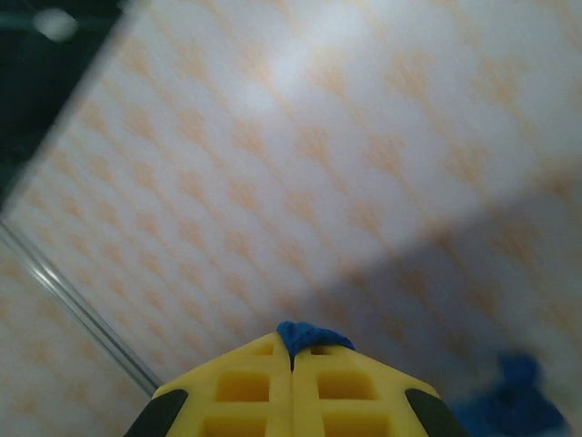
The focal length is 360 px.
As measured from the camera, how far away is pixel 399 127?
0.426m

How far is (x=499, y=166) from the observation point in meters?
0.407

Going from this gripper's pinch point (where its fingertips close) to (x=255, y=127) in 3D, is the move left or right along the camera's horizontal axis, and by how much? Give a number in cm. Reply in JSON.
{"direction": "left", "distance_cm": 5.5}

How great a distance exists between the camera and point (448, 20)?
1.191ft

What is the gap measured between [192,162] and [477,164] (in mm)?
402

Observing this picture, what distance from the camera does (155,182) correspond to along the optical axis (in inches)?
23.60

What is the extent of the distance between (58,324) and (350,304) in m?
0.675

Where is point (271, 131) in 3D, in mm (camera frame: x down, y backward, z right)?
(-115, -487, -32)

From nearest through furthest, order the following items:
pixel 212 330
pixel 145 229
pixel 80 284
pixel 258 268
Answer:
pixel 258 268 → pixel 145 229 → pixel 212 330 → pixel 80 284

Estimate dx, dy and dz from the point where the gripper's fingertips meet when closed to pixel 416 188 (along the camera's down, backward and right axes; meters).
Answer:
(-0.069, -0.359, 0.154)

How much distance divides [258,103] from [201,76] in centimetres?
9.0

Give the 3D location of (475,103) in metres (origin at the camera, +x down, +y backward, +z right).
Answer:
(-0.123, -0.388, 0.198)

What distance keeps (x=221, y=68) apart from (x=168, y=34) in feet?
0.286

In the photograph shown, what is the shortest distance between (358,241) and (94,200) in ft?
1.654

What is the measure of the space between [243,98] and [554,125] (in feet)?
1.198

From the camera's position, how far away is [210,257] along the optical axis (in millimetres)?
634

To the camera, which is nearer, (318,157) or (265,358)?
(265,358)

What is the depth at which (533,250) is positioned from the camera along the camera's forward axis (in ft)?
1.430

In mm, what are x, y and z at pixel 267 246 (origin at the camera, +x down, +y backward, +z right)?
(50, -578, -44)

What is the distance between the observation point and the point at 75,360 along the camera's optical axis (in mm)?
795

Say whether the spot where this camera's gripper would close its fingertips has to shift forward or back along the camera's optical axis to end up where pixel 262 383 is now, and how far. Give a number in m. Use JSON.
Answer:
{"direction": "back", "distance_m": 0.022}

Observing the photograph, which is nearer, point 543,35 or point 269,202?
point 543,35

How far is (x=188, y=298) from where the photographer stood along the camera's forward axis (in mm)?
705

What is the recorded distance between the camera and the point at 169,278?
0.699m

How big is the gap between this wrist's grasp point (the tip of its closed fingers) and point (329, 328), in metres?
0.545

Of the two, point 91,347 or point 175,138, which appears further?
point 91,347

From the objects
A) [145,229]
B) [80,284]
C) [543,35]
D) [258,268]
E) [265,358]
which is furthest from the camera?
[80,284]
